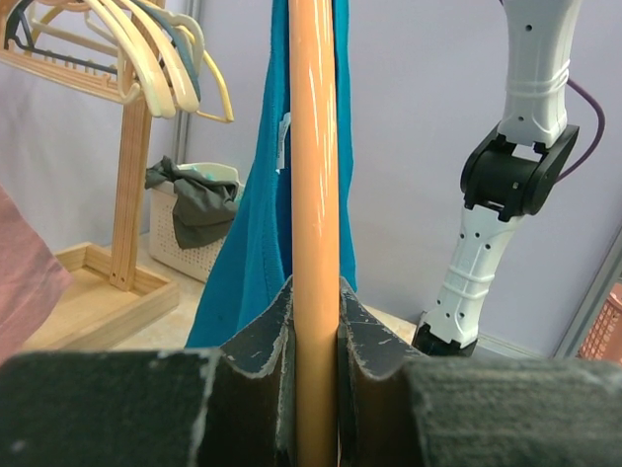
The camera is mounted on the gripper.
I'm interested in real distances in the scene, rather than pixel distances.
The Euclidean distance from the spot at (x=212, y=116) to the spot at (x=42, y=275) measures 26.7 cm.
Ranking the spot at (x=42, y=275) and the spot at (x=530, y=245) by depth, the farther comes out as the spot at (x=530, y=245).
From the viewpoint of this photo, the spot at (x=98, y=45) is 52.7 cm away.
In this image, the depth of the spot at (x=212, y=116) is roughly 48.4 cm.
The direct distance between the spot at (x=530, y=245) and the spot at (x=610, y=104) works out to 28.9 cm.
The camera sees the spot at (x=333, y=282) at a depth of 9.3 cm.
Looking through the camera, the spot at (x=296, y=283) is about 9.3 cm away.
